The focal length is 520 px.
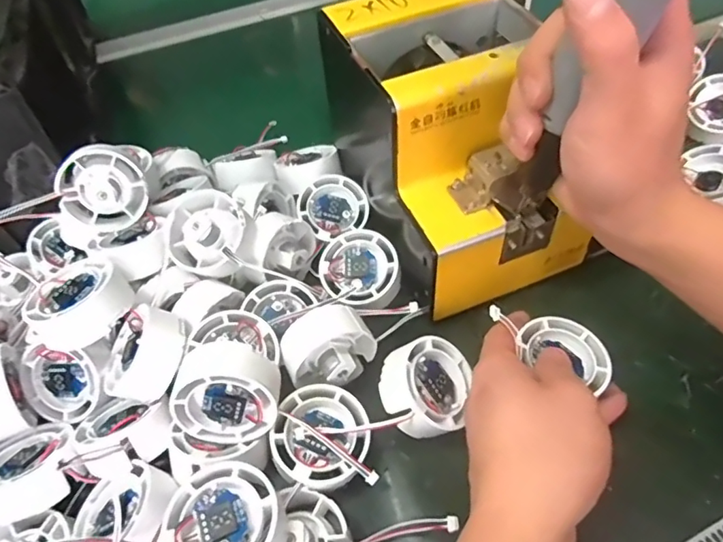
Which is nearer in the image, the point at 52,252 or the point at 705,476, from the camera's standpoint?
the point at 705,476

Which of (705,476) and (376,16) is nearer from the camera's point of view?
(705,476)

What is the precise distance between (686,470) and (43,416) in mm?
377

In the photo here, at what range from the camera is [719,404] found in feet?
1.017

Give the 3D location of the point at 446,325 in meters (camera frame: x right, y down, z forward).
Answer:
(0.059, 0.038, 0.359)

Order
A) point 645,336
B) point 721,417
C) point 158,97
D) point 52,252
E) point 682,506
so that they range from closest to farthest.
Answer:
point 682,506
point 721,417
point 645,336
point 52,252
point 158,97

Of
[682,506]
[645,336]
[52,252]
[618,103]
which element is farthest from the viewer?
[52,252]

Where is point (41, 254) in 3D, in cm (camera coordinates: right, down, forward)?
(-23.6, -1.2, 38.3)

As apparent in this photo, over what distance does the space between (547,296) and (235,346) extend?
0.705 ft

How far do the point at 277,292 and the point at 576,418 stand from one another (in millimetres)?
193

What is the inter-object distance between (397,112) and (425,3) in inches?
4.49

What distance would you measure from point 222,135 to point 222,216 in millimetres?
1239

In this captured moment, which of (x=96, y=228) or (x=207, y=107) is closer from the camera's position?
(x=96, y=228)

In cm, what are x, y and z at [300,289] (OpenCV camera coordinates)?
(-4.0, 1.2, 34.1)

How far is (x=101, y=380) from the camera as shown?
0.309m

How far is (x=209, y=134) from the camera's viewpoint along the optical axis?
4.862 feet

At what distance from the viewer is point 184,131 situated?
1.469 metres

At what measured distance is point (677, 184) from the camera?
238 millimetres

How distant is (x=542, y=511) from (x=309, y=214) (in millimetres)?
253

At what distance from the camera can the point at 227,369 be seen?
0.855ft

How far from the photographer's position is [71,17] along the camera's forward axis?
0.619 metres

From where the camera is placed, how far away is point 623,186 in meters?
0.229

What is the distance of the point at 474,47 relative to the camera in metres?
0.376
